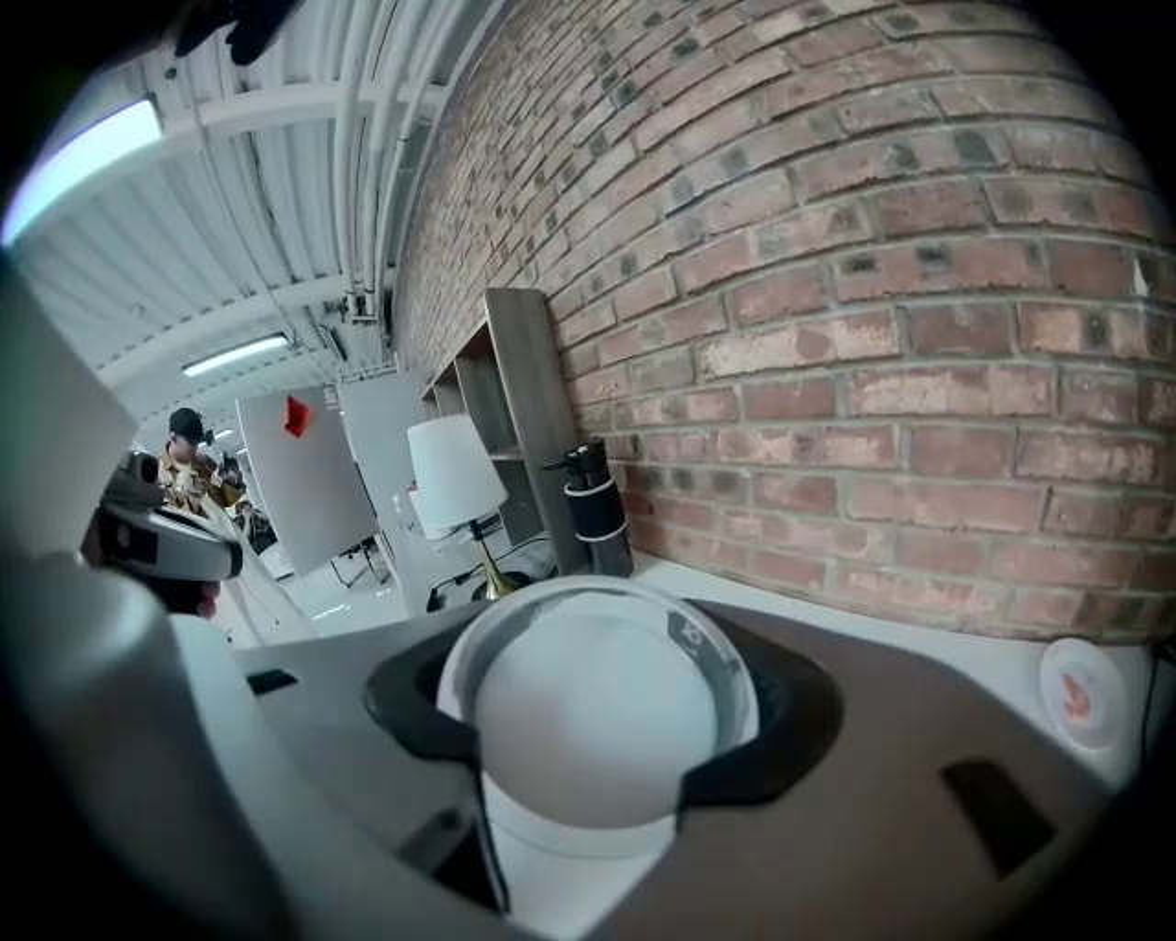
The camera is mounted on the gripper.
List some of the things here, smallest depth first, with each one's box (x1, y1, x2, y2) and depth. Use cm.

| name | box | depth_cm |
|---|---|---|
| white table lamp | [408, 414, 514, 599] | 42.7 |
| black bottle | [544, 439, 634, 577] | 44.6 |
| gray wooden shelf | [423, 289, 584, 573] | 48.3 |
| white partition board | [338, 371, 478, 616] | 126.6 |

